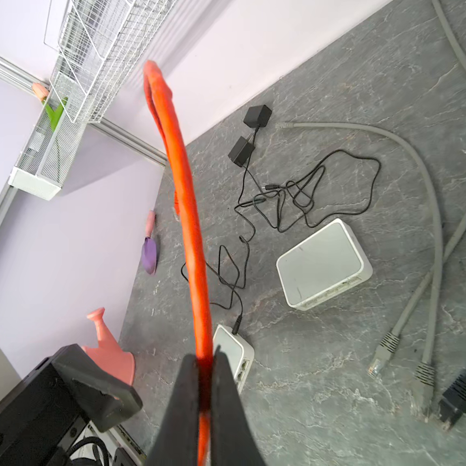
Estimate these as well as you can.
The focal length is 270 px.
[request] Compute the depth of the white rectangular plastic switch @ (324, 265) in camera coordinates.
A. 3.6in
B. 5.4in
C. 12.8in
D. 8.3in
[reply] C
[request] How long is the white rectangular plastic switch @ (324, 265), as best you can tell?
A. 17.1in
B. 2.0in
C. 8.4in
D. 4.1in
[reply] D
